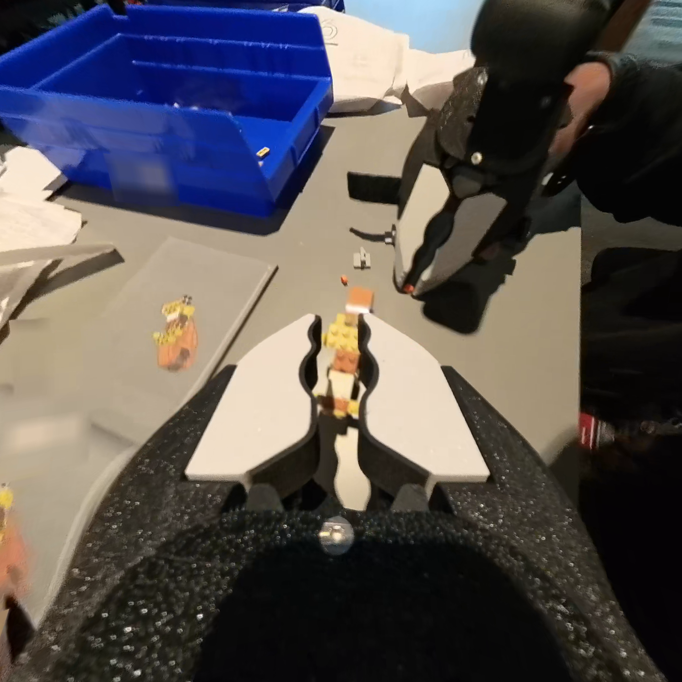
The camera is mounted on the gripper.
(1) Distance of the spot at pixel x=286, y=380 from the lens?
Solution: around 8.8cm
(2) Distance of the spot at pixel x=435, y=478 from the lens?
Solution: around 6.2cm
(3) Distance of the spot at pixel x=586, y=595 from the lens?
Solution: around 4.6cm
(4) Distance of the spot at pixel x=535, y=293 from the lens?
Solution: around 25.2cm
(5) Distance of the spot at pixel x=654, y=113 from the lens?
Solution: around 21.7cm
